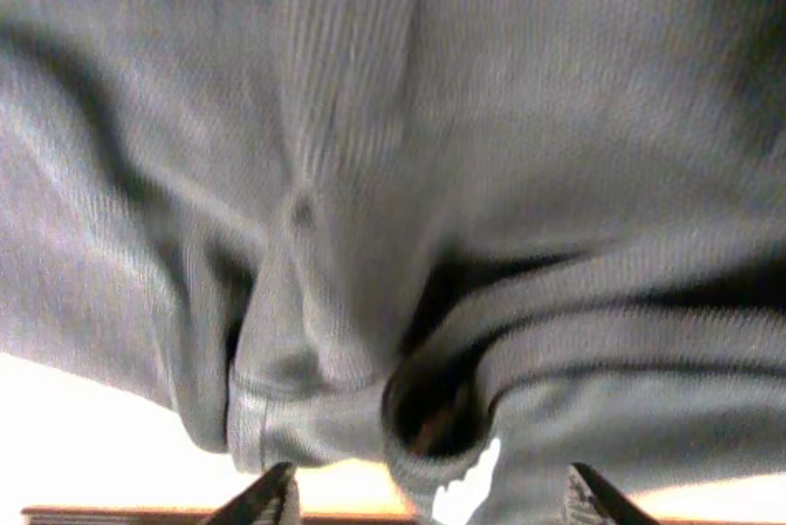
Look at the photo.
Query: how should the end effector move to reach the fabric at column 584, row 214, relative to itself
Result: right: 3.1 centimetres; up: 3.9 centimetres; forward: 3.5 centimetres
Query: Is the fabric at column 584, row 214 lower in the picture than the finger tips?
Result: no
